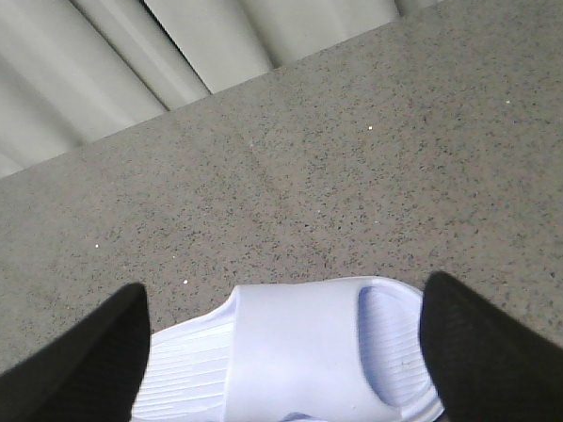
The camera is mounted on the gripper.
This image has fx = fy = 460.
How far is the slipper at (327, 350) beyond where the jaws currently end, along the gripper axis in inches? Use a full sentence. The along-axis distance from the fingertips to the slipper at (327, 350) works out to 4.4 inches.
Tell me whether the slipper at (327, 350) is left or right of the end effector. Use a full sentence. Aligning the TCP with the slipper at (327, 350) requires a shift to the right.
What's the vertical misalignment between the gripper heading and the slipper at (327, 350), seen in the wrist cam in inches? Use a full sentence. Viewed through the wrist-mounted camera, the slipper at (327, 350) is displaced vertically from the gripper's boresight by 4.2 inches down.
